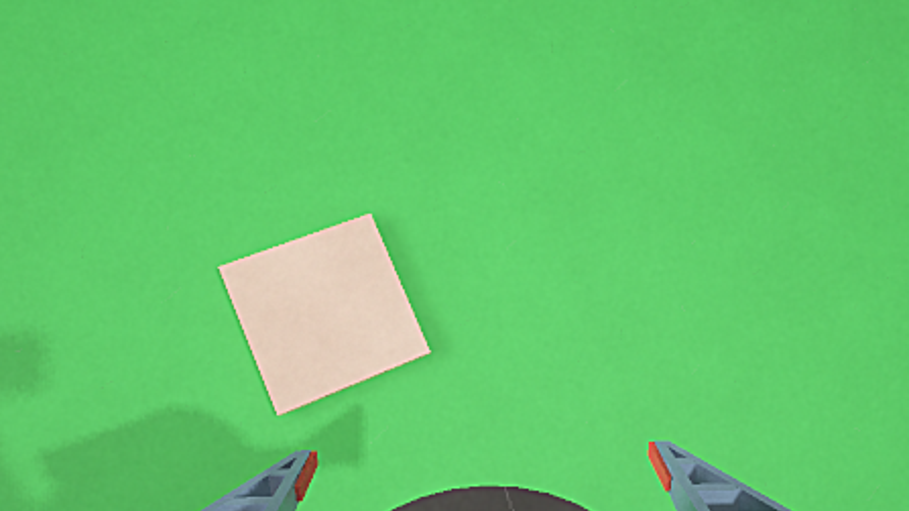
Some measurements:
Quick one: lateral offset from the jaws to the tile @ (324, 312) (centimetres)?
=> Left: 10.5 cm.
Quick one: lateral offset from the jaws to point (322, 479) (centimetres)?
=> Left: 10.4 cm.
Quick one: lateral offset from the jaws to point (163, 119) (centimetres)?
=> Left: 21.8 cm.
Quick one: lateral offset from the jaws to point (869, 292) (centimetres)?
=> Right: 31.2 cm.
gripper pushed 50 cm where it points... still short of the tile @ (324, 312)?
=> No.
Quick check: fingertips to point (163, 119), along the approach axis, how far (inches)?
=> Around 11.8 in.
